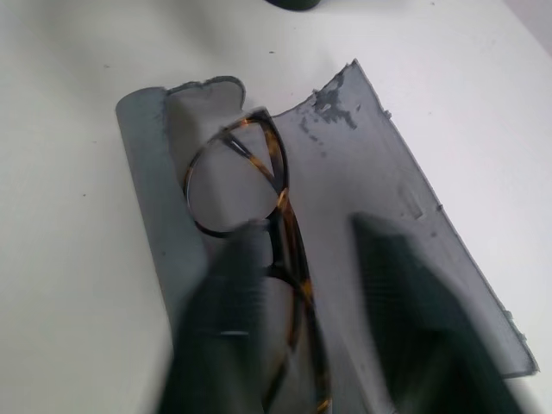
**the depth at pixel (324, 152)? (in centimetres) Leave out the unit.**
15.8

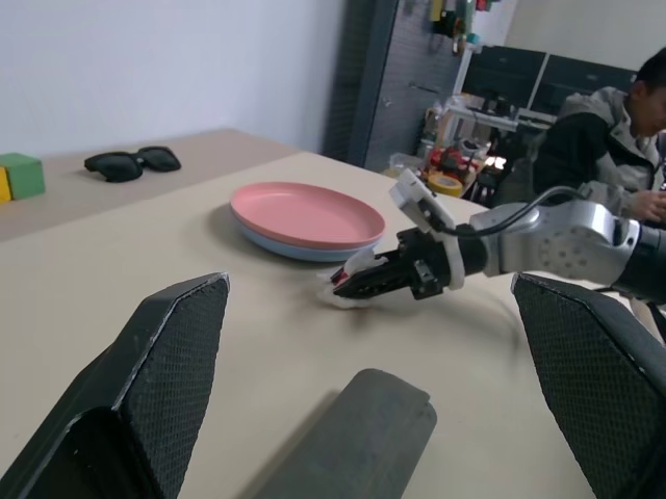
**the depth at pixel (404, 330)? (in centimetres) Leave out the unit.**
37.8

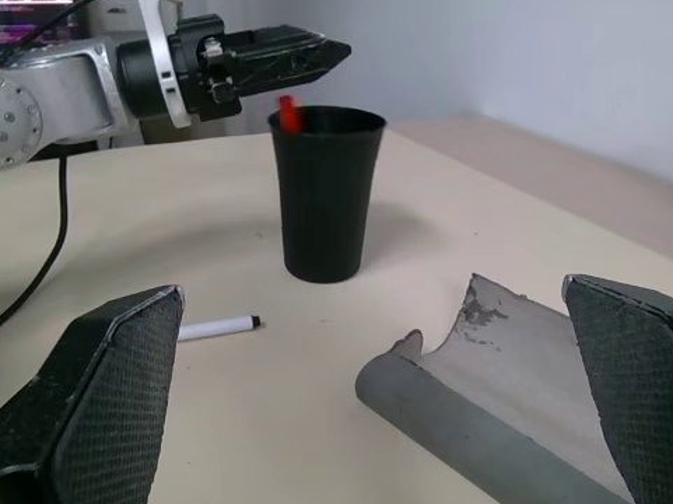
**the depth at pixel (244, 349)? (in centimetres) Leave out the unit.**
33.9

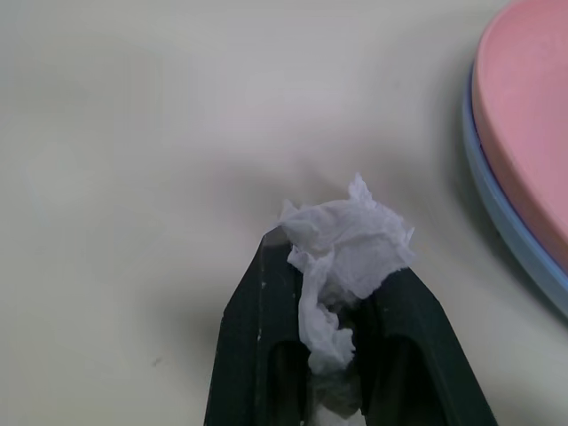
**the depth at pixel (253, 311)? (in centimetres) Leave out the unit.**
6.0

